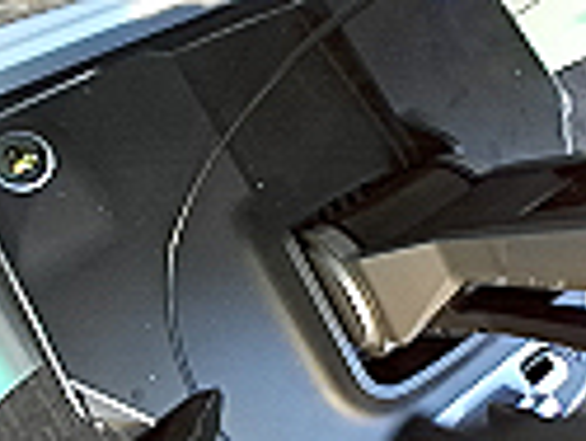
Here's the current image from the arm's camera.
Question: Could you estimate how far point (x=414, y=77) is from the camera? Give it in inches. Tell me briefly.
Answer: The z-distance from the camera to point (x=414, y=77) is 19.9 inches.

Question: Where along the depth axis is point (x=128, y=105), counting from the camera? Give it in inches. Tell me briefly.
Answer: Measured from the camera, point (x=128, y=105) is 16.2 inches away.

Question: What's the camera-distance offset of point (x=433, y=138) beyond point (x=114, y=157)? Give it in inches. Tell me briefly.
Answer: How much farther point (x=433, y=138) is than point (x=114, y=157) from the camera: 2.7 inches.

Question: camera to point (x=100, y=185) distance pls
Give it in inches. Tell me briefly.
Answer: The estimated depth of point (x=100, y=185) from the camera is 15.2 inches.

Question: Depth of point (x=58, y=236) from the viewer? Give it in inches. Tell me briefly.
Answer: Along the camera's viewing axis, point (x=58, y=236) is 14.5 inches out.

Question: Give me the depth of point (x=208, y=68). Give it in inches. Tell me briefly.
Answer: Point (x=208, y=68) lies at roughly 19.3 inches from the camera.

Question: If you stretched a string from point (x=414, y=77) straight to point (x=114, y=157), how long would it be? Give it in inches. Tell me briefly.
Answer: The segment joining point (x=414, y=77) and point (x=114, y=157) has a length of 13.7 inches.

